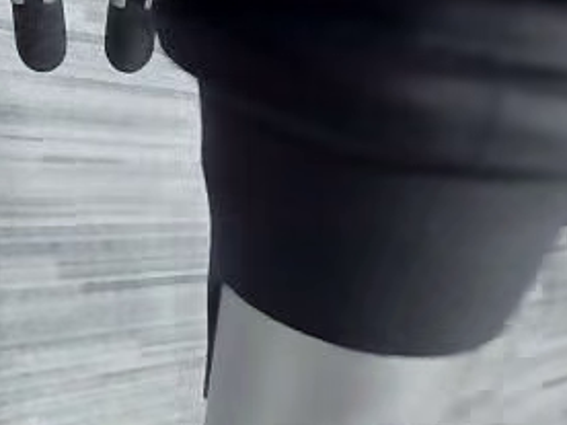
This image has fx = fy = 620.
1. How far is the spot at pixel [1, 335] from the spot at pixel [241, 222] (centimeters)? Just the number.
61.9
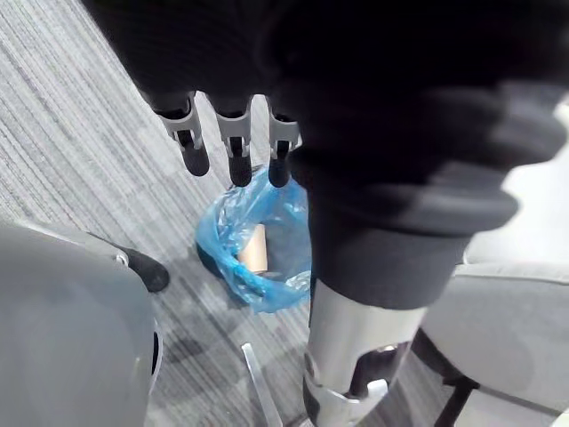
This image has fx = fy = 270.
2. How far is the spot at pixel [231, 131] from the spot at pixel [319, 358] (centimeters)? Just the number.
10.6
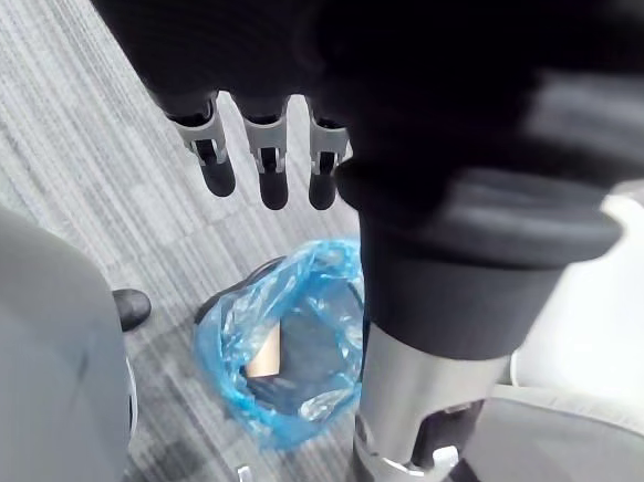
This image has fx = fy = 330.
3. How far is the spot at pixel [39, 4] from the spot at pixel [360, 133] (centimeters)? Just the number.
74.9
